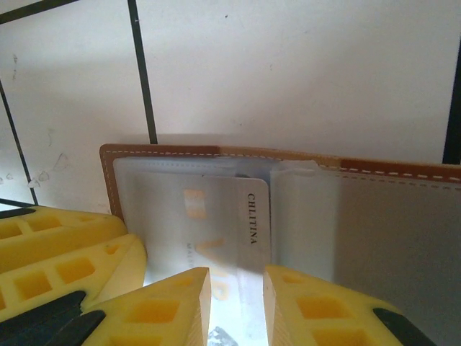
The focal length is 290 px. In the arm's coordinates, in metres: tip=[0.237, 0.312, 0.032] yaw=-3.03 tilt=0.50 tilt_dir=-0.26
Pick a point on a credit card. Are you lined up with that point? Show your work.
Credit card: at (230, 216)
Going straight down, the gripper lands at: (248, 266)
Error right in the image ≈ -0.006 m
Error up in the image ≈ 0.019 m
Image right, in the arm's axes = (cos(yaw), sin(yaw)) = (cos(-3.03), sin(-3.03)) = (-0.994, -0.111)
Image up, in the arm's axes = (-sin(yaw), cos(yaw)) = (0.111, -0.994)
Move = error right × image right + error up × image up = -0.006 × (-0.994, -0.111) + 0.019 × (0.111, -0.994) = (0.008, -0.018) m
Goal = tip + move = (0.237, 0.312) + (0.008, -0.018) = (0.245, 0.294) m
Distance to move = √(0.008² + (-0.018)²) = 0.01970 m
Lined up (within 0.02 m)? 0.01970 < 0.02, so yes
